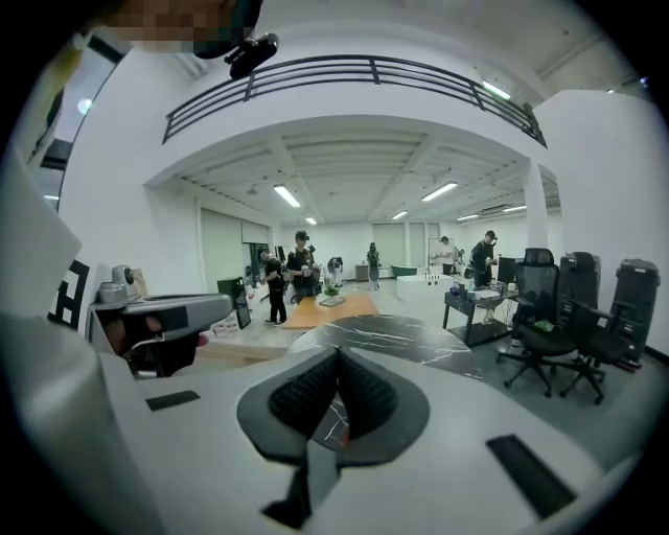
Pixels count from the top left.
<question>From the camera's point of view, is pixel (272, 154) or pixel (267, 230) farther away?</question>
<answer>pixel (267, 230)</answer>
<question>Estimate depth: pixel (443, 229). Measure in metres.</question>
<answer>5.36m</answer>
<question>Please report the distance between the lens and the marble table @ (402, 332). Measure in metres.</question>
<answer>0.78m</answer>
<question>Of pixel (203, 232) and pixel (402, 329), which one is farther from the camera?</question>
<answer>pixel (203, 232)</answer>
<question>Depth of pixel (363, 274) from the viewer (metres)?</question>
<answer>6.20m</answer>
